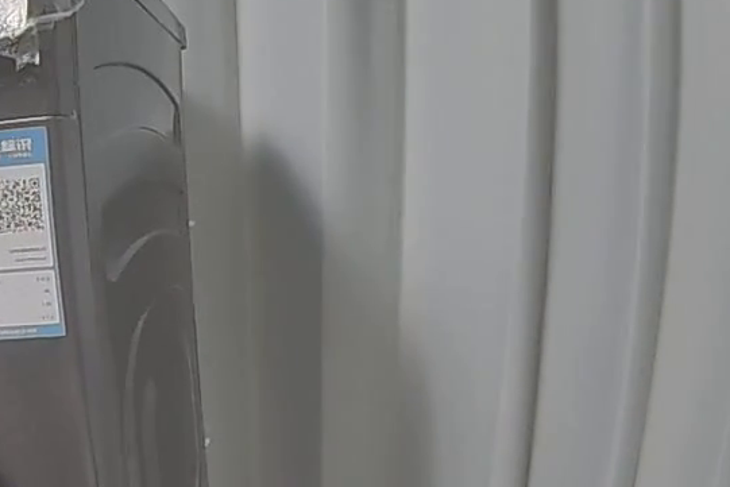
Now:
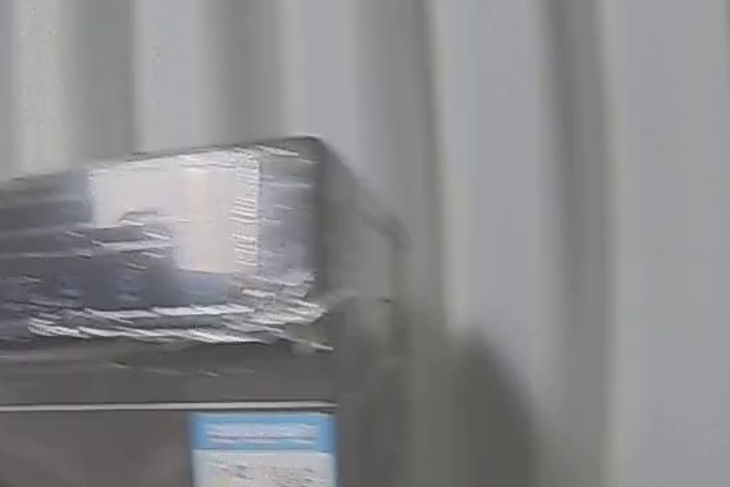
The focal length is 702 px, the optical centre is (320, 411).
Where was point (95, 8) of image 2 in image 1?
out of view
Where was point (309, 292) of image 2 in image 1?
[25, 10]
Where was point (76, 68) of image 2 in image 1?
out of view
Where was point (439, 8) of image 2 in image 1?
out of view
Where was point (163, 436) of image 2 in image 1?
out of view
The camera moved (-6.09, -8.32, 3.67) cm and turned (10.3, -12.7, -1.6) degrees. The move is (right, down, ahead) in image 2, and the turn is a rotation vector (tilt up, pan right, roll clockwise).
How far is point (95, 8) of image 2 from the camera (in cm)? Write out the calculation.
Same point in image 1: out of view, so can't triangulate
Estimated depth: about 85.4 cm
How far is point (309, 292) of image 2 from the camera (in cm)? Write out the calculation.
Same point in image 1: (25, 10)
Lens distortion: too large to triangulate
Estimated depth: about 31.3 cm
